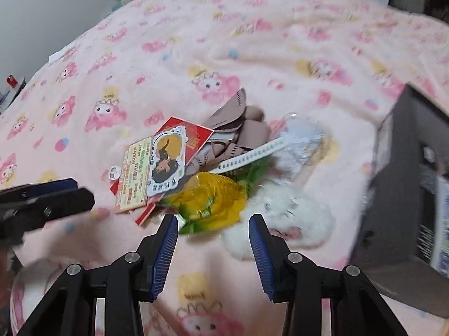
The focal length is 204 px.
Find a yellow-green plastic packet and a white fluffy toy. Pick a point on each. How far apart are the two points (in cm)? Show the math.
Yellow-green plastic packet: at (211, 201), depth ≈ 17.6 cm
White fluffy toy: at (288, 214), depth ≈ 15.6 cm
Offset in the image plane ≈ 6.4 cm
Depth offset = 17.6 - 15.6 = 2.0 cm
Distance = sqrt(offset in the image plane^2 + depth offset^2) = sqrt(6.4^2 + 2.0^2) = 6.7 cm
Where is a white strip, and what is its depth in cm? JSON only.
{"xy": [248, 156], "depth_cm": 19.1}
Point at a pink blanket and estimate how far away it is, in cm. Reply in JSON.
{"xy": [248, 40], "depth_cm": 32.7}
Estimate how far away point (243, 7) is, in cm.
44.4
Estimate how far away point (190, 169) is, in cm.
20.5
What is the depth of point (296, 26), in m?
0.350
